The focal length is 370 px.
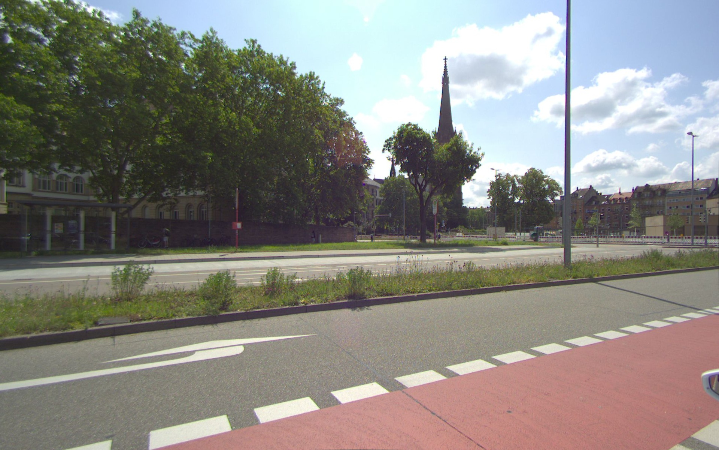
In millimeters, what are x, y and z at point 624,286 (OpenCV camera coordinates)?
(6753, 1453, 9514)

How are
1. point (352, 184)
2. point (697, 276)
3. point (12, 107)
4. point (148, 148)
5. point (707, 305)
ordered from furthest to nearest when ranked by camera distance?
point (352, 184) > point (148, 148) > point (12, 107) > point (697, 276) > point (707, 305)

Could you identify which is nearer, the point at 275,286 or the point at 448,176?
the point at 275,286

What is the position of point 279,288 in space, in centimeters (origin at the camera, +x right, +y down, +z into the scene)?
(-170, 119, 756)

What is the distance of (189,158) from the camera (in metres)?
25.2

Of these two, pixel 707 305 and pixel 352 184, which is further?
pixel 352 184

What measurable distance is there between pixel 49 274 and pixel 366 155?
37.1 m

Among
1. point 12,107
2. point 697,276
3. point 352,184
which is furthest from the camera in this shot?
point 352,184

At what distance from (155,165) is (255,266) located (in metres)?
23.4

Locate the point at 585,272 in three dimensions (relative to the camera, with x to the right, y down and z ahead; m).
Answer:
(6.55, 1.27, 10.84)

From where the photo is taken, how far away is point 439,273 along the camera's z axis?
9.20 metres

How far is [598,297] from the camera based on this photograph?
25.6 ft

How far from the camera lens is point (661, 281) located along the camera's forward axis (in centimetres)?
1038

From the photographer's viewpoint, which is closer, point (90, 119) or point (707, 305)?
point (707, 305)

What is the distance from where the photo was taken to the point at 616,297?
26.0ft

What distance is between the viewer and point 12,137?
1772cm

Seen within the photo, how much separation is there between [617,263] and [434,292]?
30.0 feet

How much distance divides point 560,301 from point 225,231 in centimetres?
3270

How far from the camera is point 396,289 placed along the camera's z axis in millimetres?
7502

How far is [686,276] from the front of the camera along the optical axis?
449 inches

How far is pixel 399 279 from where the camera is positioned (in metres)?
8.55

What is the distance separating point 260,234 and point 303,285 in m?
33.4

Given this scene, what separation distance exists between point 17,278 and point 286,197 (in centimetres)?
2756
